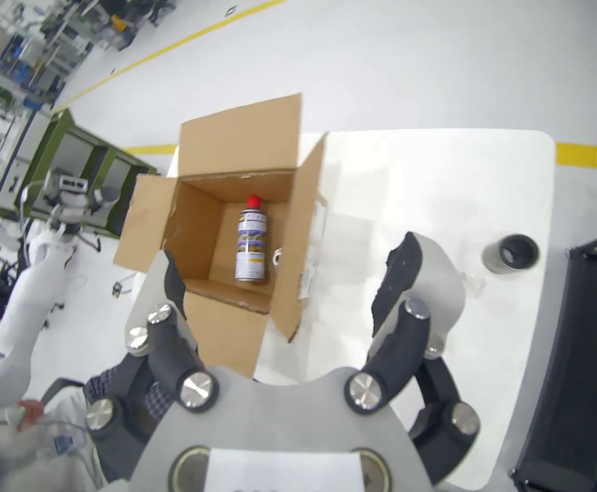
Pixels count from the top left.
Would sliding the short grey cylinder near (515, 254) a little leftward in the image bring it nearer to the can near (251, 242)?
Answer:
yes
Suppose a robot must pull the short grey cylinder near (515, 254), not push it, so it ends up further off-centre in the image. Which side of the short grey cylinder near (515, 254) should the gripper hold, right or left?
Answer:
right
